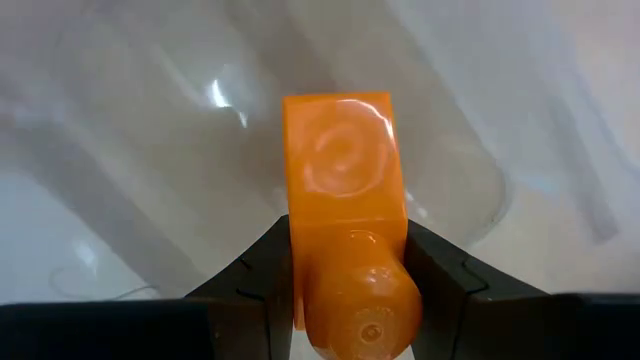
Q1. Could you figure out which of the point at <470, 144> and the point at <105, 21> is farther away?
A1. the point at <470, 144>

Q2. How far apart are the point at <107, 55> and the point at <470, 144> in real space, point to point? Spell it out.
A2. fifteen centimetres

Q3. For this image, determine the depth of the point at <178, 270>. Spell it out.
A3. fifteen centimetres

